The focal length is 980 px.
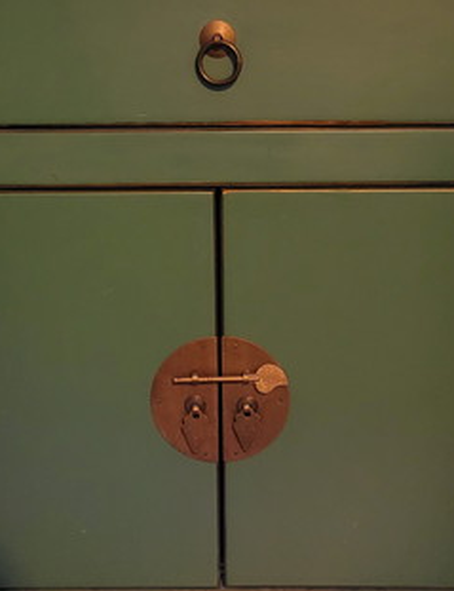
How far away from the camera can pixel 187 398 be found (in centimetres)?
90

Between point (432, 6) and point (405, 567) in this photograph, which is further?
point (405, 567)

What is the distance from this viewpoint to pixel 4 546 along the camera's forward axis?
3.07 ft

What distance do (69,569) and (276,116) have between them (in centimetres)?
47

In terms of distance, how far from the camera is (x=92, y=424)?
907mm

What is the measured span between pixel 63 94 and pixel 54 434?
1.03ft

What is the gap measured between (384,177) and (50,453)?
398 millimetres

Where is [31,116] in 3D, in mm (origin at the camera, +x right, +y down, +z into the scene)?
(-166, -151, 821)

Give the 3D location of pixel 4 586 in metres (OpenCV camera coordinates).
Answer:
(-0.22, 0.28, 0.95)

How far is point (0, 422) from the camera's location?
0.90 metres

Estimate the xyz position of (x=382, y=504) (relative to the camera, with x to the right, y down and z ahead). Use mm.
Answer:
(147, 197, 928)

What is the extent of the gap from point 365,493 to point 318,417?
0.29 feet

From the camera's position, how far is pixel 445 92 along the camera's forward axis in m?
0.82

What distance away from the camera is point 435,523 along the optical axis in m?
0.93

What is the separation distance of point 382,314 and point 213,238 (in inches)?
6.6

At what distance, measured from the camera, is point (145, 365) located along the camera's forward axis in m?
0.89

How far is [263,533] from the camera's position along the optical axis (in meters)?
0.94

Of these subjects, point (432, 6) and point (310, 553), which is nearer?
point (432, 6)

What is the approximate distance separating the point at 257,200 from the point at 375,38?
166mm

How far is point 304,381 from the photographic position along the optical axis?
2.94 feet
